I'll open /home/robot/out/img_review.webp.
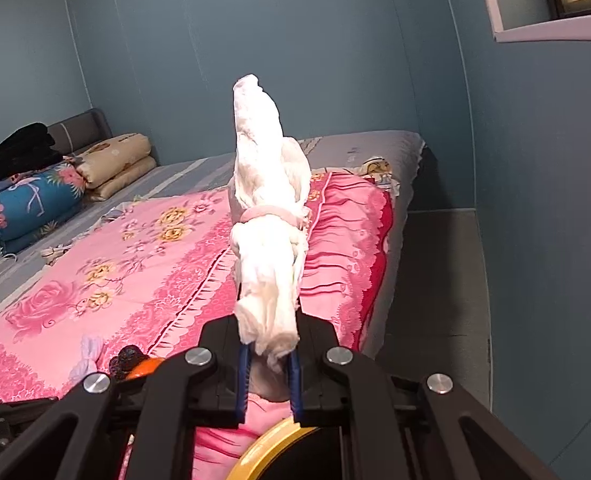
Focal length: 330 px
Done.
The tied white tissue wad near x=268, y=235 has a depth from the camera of 0.10 m.
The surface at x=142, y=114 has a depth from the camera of 2.11 m.
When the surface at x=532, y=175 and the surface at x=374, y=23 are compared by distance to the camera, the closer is the surface at x=532, y=175.
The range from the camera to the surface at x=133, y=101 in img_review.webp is 2.08 m.
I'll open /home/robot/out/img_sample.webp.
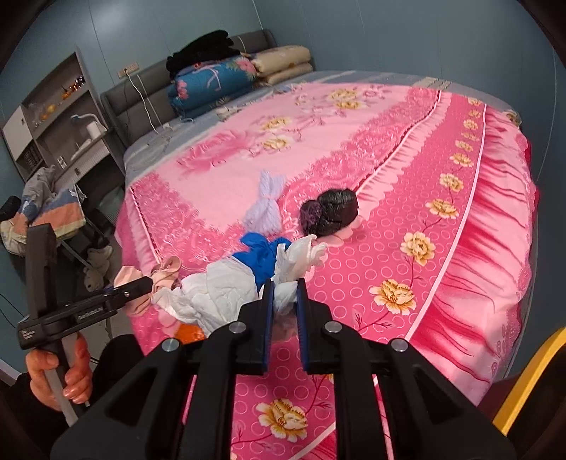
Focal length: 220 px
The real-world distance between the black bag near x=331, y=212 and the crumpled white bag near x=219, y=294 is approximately 0.18 m.
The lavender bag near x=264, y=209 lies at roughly 0.33 m from the camera.
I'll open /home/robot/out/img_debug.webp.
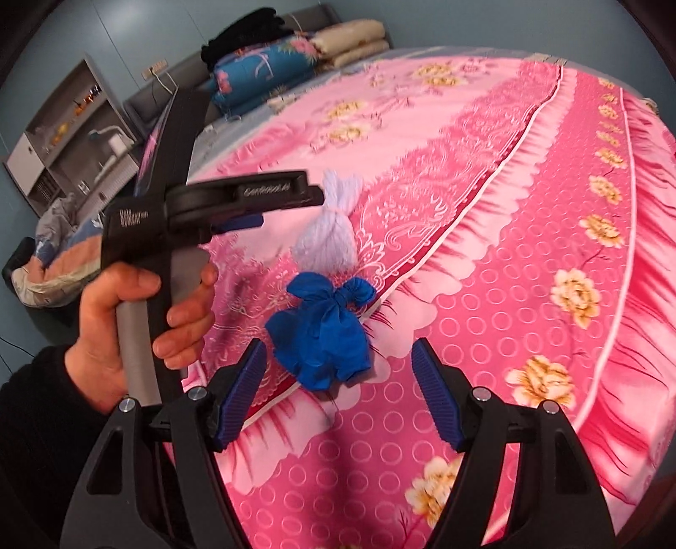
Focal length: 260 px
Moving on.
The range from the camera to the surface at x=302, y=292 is 0.19 m.
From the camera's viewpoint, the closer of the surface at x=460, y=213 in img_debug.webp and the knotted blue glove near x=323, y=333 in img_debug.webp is the knotted blue glove near x=323, y=333 in img_debug.webp.
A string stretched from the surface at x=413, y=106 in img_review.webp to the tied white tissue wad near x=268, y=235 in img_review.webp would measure 1.60 m.
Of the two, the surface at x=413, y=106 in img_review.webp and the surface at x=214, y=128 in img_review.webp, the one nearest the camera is the surface at x=413, y=106 in img_review.webp.
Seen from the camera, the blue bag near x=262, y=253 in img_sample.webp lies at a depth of 0.26 m.
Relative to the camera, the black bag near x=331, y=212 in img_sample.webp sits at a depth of 0.27 m.
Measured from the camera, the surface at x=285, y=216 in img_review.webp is 0.11 m away.
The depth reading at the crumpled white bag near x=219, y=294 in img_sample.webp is 0.12 m.
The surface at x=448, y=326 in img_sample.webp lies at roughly 0.16 m from the camera.
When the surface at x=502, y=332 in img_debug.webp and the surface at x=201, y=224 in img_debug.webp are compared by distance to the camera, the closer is the surface at x=201, y=224 in img_debug.webp.
